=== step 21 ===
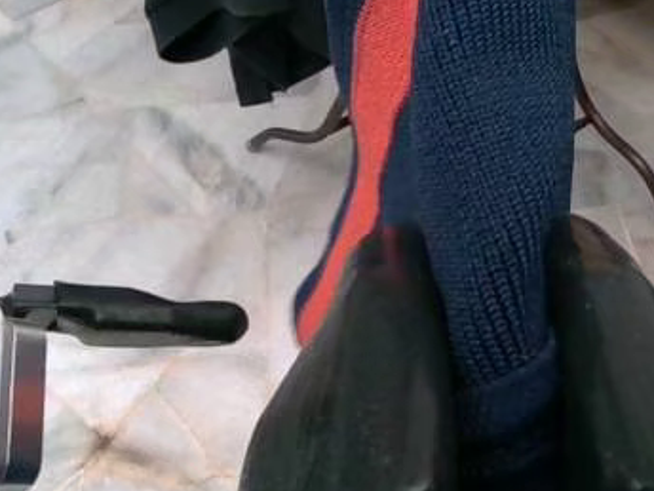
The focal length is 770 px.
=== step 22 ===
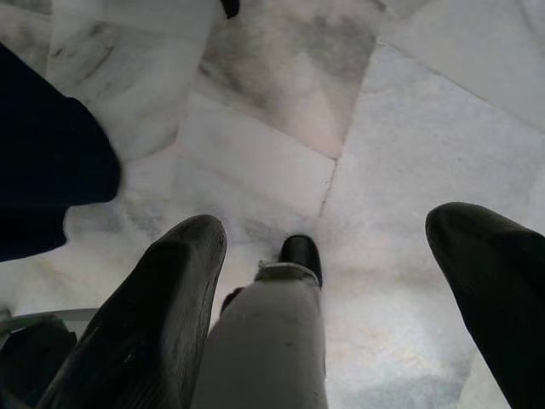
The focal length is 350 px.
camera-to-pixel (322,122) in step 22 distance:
61 centimeters
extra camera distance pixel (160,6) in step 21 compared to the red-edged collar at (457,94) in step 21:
55 centimeters
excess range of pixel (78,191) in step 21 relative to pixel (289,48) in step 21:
74 centimeters
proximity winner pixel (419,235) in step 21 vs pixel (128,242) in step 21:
pixel (419,235) in step 21
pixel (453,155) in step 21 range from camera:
8 centimeters
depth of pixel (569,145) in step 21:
8 centimeters
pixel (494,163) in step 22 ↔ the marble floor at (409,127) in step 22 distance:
15 centimeters
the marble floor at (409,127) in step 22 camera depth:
60 centimeters
